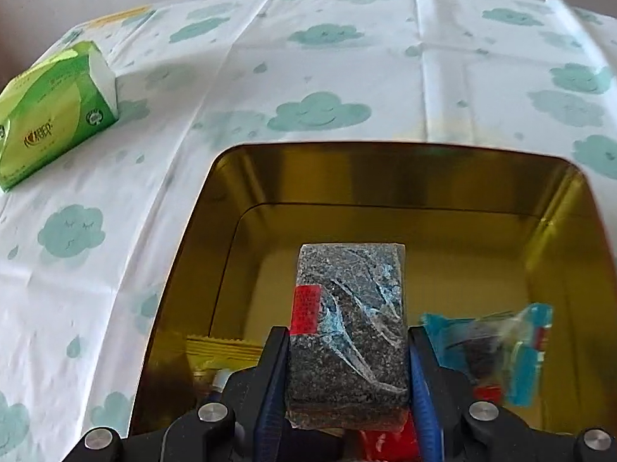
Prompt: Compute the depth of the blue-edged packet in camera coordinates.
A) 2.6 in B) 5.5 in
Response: B

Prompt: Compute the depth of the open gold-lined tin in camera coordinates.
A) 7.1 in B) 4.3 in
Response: A

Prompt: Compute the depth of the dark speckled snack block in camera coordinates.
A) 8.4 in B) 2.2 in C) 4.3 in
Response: C

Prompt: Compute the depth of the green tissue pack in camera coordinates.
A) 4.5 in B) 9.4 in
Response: B

